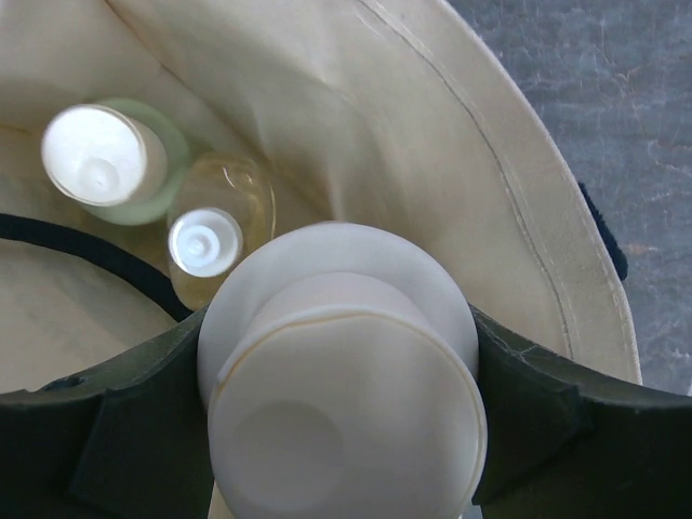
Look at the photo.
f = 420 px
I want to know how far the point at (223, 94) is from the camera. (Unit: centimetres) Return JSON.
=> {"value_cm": 29.6}
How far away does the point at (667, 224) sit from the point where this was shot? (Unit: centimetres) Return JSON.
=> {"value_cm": 41.3}
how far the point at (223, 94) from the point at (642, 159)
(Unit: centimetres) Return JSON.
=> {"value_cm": 38.6}
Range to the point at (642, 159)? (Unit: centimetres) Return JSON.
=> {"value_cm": 40.1}
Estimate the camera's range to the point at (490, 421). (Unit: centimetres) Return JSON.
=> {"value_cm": 10.2}
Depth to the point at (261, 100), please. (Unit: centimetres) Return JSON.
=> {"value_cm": 27.1}
